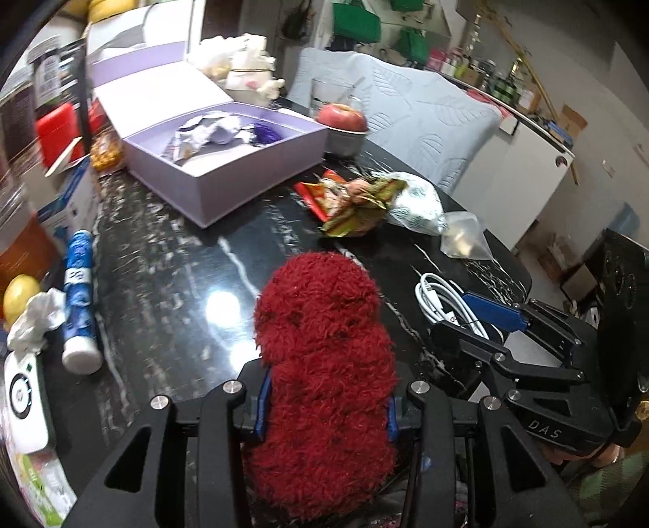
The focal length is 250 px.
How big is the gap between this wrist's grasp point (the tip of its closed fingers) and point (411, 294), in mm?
124

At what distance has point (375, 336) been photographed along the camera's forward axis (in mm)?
86

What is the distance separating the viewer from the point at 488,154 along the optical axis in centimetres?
116.8

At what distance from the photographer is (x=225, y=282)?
194 millimetres

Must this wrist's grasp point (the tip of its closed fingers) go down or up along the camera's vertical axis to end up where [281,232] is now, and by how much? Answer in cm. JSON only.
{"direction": "up", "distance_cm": 7.6}

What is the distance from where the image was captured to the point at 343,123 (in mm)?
316

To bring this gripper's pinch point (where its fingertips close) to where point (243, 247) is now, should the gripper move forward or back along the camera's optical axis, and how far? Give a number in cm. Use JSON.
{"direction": "forward", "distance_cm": 9.1}

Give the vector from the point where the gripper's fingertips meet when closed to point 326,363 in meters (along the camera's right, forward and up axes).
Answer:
(0.001, -0.054, 0.006)

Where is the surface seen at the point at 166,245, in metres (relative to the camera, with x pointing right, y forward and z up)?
(-0.151, 0.205, 0.028)

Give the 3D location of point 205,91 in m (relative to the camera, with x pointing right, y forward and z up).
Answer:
(-0.223, 0.337, 0.347)

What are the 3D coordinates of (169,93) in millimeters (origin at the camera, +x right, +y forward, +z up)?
(-277, 293, 325)

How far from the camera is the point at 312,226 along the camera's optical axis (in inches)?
10.05

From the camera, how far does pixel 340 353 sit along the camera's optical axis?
0.079 m

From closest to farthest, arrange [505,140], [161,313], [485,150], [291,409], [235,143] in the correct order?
[291,409] < [161,313] < [235,143] < [505,140] < [485,150]

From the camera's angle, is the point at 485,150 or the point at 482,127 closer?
the point at 482,127

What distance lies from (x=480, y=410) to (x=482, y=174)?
66.62 inches

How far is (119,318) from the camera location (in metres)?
0.150

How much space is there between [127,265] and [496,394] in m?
0.293

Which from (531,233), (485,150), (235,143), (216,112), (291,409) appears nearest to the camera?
(291,409)

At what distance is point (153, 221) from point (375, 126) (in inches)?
22.19

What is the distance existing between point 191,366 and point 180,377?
1.2 cm

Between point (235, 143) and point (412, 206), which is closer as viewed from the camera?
point (412, 206)

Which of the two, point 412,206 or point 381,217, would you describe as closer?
point 381,217

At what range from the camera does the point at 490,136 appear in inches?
15.21

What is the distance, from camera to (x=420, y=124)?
0.486 m

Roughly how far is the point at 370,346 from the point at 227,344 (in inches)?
4.66

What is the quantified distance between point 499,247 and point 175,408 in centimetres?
42.1
